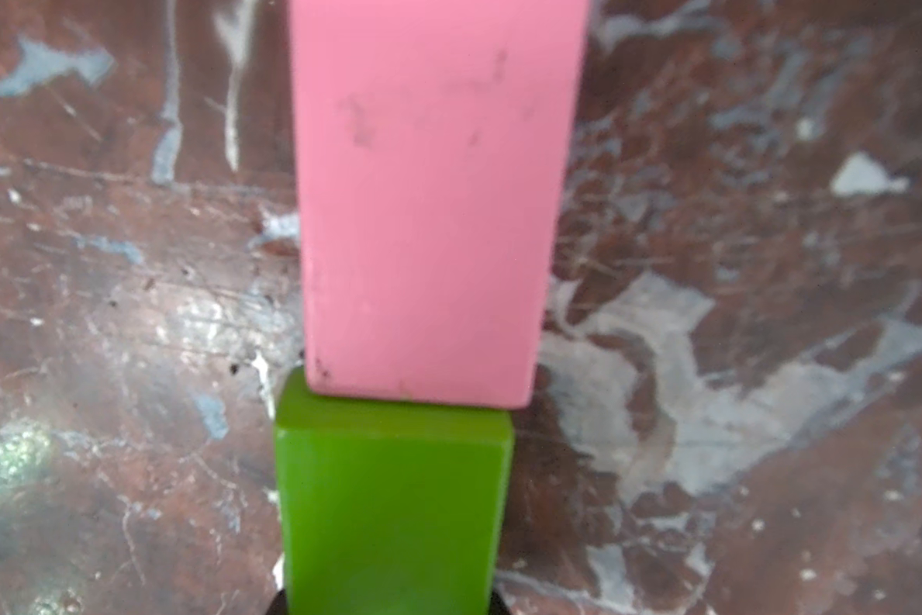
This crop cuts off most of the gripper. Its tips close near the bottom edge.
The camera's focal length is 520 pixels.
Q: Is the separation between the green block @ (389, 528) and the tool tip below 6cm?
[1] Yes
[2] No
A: 1
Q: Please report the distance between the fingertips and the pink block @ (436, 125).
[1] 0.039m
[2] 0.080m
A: 2
